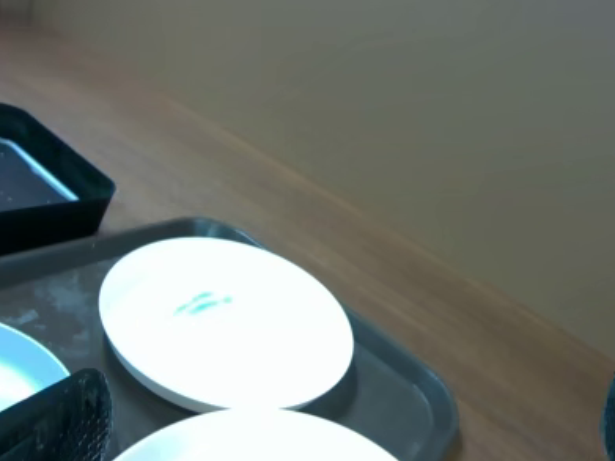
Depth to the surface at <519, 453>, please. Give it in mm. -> Approximately 380 mm.
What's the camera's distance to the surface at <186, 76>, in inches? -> It's roughly 31.1 in from the lens.
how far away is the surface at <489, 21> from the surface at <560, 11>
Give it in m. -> ~0.074 m
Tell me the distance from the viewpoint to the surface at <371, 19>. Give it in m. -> I'd estimate 0.610 m.
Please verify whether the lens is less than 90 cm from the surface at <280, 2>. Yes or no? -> yes
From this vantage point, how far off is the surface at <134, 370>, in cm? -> It's about 31.9 cm away.
